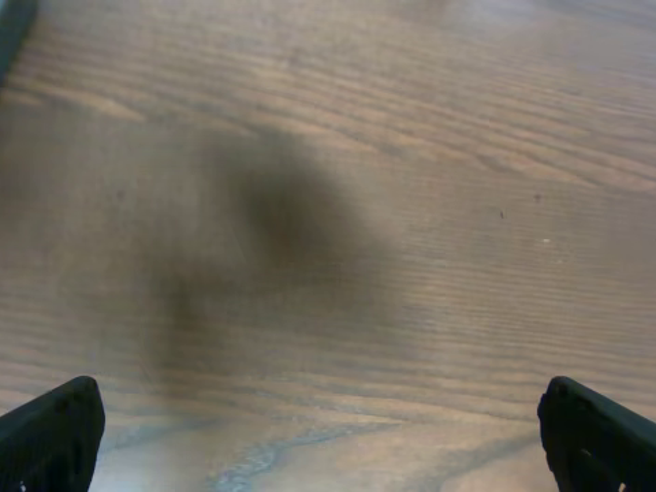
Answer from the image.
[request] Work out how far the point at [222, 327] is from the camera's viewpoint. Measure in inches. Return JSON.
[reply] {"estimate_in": 10.1}
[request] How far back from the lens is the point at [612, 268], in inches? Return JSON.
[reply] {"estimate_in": 13.1}
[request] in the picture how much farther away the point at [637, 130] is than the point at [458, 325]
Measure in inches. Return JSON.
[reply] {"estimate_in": 4.0}
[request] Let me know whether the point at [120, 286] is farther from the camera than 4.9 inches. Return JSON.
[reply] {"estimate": true}
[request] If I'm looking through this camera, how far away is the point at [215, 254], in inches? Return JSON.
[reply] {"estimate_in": 10.7}
